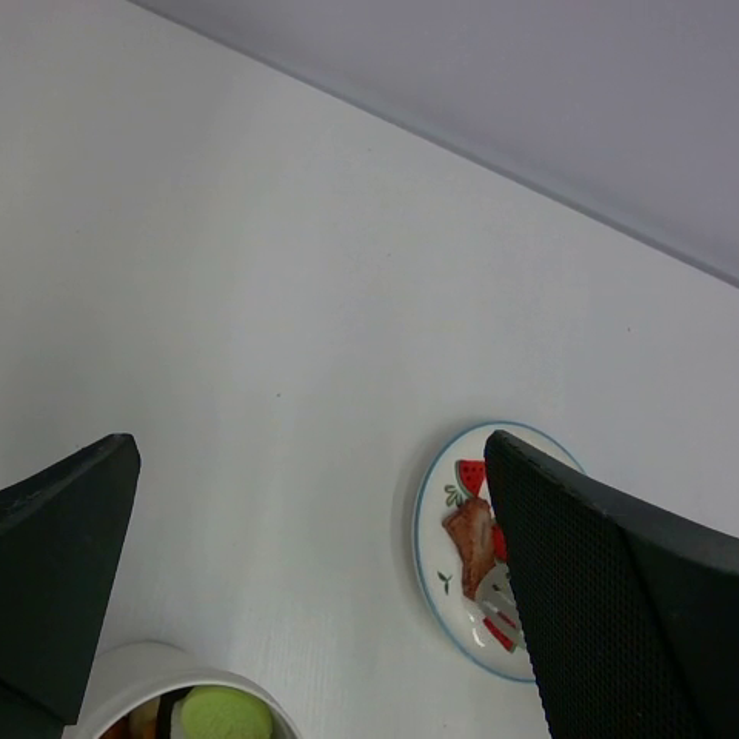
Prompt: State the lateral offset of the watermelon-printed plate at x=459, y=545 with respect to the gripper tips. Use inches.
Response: right: 4.8

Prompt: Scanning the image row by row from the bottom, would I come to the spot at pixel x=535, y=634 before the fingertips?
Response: yes

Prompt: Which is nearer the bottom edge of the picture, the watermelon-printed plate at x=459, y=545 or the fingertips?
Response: the watermelon-printed plate at x=459, y=545

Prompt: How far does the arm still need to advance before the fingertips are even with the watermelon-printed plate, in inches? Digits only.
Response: 4.7

